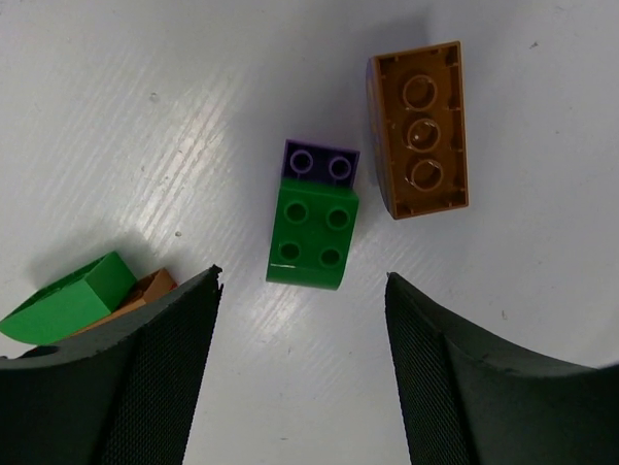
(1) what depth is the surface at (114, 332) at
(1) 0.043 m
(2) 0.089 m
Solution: 2
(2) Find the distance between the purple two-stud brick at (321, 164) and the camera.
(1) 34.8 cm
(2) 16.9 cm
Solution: 2
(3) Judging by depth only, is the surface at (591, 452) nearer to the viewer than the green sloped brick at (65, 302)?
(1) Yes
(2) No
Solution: 1
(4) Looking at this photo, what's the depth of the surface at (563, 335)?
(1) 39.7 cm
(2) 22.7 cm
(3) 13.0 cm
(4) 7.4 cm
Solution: 2
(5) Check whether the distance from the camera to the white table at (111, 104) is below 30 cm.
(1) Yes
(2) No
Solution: 1
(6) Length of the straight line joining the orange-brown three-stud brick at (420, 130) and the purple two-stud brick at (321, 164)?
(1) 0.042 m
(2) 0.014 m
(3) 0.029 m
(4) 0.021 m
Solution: 1
